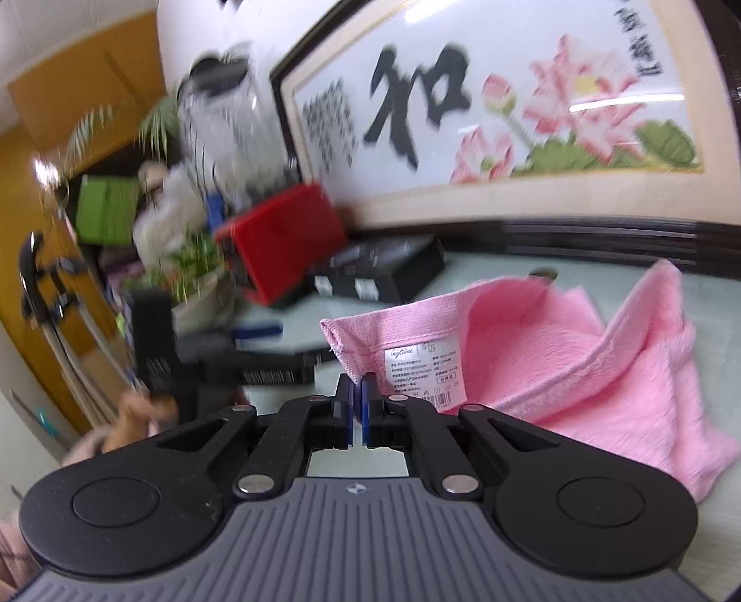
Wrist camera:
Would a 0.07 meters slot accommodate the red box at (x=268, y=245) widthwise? No.
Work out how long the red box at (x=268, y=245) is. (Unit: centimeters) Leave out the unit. 21
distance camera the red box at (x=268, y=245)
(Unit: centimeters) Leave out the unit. 53
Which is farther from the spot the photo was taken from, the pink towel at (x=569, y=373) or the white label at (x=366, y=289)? white label
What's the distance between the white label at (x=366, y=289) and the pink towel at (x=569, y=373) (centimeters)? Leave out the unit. 30
